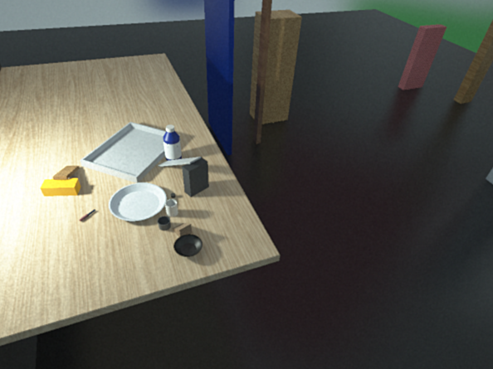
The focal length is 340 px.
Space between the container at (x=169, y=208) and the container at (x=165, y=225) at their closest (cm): 2.3
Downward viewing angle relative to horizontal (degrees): 40
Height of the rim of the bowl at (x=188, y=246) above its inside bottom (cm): 2.0
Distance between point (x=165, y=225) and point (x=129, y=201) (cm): 19.0
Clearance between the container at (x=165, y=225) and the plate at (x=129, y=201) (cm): 2.7
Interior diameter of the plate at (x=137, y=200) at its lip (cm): 17.4
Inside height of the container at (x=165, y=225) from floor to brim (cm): 2.4
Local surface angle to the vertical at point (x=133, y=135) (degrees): 90
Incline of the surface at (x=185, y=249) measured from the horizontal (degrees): 3
